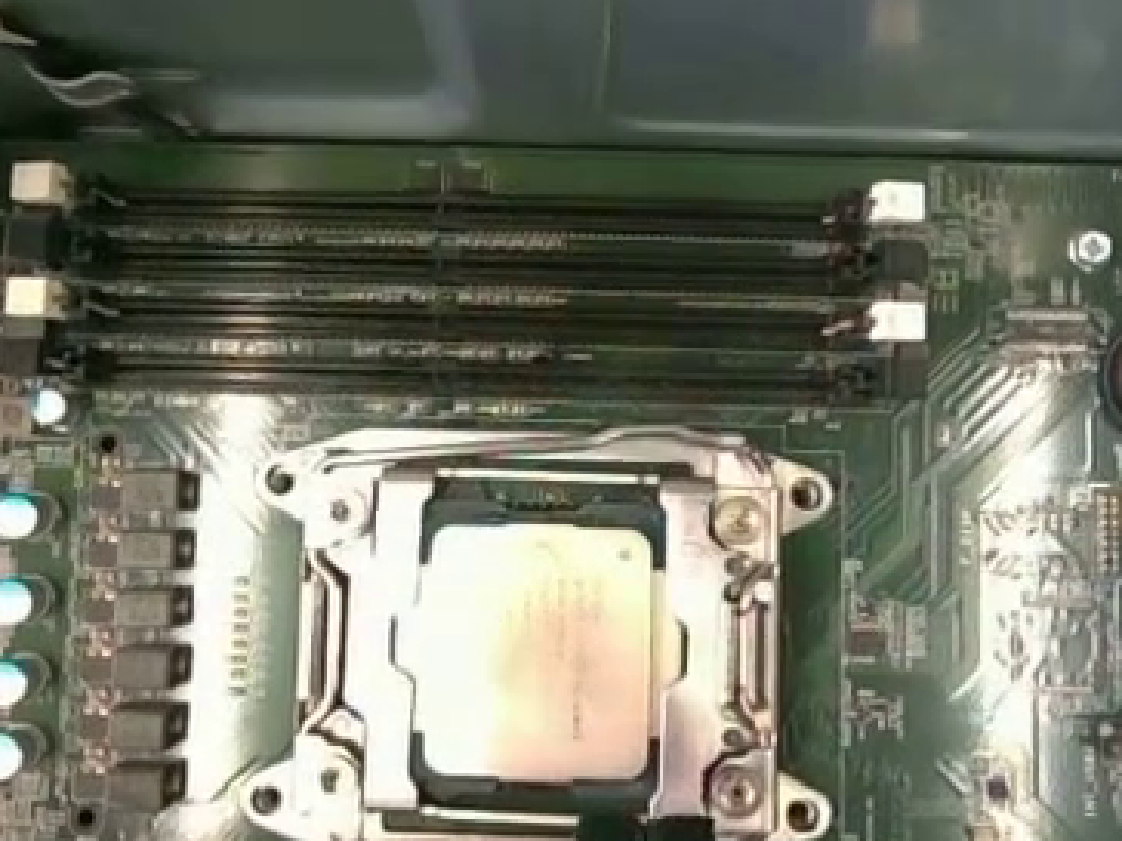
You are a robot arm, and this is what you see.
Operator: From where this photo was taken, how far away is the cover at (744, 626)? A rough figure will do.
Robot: 21 cm
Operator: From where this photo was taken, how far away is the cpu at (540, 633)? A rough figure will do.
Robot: 21 cm
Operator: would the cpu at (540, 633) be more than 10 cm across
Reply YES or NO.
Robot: NO
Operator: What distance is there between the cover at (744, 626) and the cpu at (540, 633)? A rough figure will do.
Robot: 4 cm
